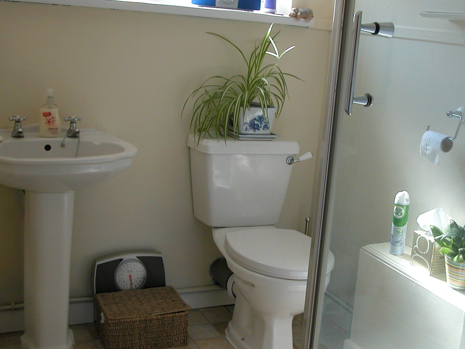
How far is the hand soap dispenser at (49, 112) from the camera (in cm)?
227.6
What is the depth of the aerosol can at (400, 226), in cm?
231.3
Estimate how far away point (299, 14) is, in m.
2.724
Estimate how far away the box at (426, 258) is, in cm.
218.3
